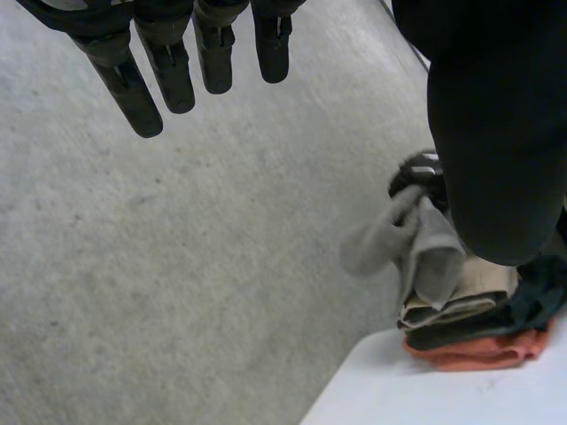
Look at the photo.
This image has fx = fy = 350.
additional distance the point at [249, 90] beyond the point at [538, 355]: 596 mm
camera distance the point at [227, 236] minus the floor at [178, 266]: 107 mm
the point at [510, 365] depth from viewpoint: 502 mm
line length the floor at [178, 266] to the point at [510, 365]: 589 mm
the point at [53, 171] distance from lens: 627 mm
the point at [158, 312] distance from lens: 639 mm
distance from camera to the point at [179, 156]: 819 mm
